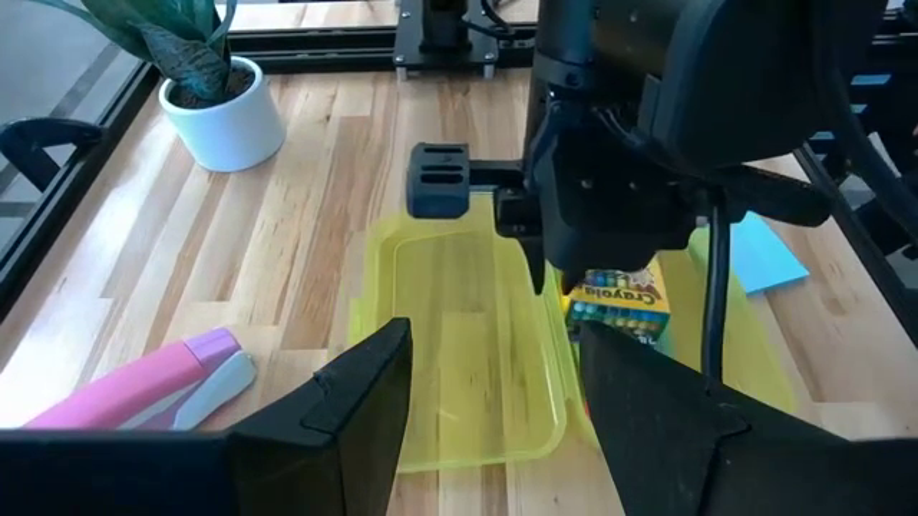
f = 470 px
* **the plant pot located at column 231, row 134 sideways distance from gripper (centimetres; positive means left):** 23.4
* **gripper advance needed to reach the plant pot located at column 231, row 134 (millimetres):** 364
